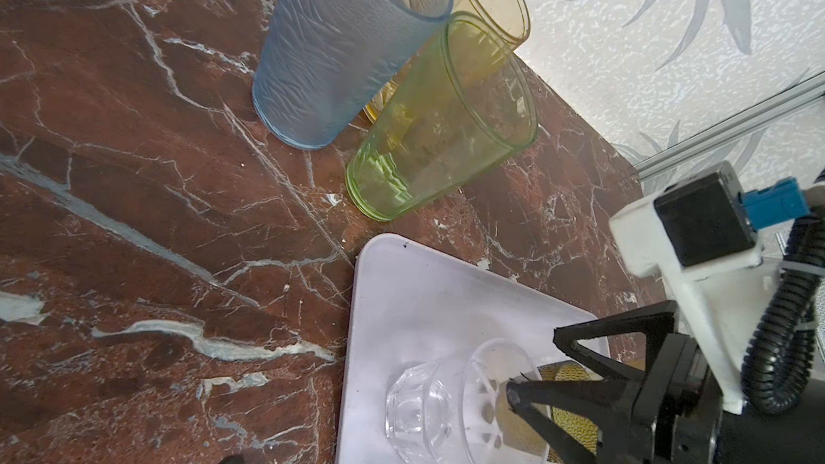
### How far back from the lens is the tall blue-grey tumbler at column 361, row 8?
The camera is 17 centimetres from the tall blue-grey tumbler at column 361, row 8.

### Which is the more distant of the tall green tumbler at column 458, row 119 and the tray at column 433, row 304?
I think the tray.

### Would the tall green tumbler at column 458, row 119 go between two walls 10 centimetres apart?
yes

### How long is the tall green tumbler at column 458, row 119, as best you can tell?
Best guess, 15 centimetres.

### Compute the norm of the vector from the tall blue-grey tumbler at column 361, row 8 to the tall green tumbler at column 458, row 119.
They're about 7 centimetres apart.

